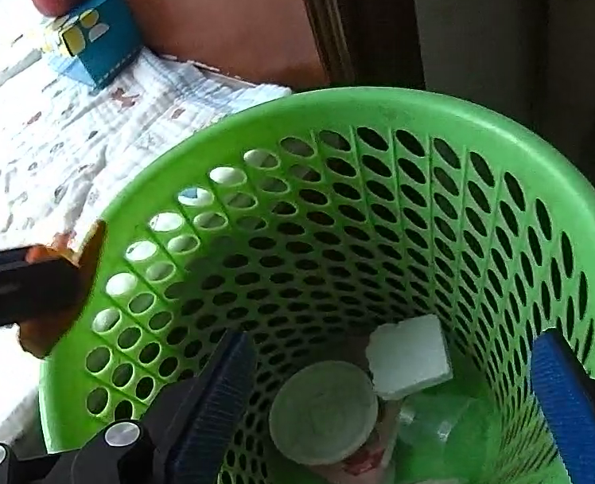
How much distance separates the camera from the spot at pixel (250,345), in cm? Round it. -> Depth: 12 cm.
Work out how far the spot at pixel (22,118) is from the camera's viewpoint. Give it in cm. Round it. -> Around 56 cm.
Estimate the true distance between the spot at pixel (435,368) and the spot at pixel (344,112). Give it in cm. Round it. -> My estimate is 20 cm.
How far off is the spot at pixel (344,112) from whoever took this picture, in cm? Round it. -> That's 28 cm.
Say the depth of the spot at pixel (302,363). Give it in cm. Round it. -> The camera is 42 cm from the spot at pixel (302,363).
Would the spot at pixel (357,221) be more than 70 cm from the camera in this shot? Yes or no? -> No.
